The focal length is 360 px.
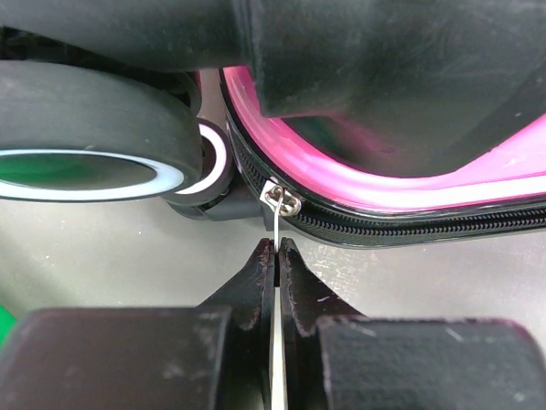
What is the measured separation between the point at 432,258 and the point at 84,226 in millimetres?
246

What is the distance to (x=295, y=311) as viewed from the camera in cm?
7.7

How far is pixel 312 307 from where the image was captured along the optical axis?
0.261 ft

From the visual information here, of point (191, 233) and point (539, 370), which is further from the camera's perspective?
point (191, 233)

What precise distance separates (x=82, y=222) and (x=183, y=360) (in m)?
0.255

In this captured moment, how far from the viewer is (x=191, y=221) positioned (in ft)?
0.827

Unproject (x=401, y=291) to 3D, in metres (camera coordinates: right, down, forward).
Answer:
(0.089, 0.060, 0.246)

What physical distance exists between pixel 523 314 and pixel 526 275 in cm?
2.7

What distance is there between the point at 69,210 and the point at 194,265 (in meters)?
0.099

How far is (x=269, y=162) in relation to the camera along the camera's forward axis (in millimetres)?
142

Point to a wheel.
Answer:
(79, 137)

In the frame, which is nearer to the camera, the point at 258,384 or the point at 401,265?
the point at 258,384

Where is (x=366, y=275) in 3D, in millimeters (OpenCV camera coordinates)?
(65, 49, 247)

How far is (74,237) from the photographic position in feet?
0.826

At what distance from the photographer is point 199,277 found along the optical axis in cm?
24.7

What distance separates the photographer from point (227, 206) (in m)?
0.235

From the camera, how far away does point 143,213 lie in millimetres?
253

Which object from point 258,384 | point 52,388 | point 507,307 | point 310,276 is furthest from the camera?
point 507,307
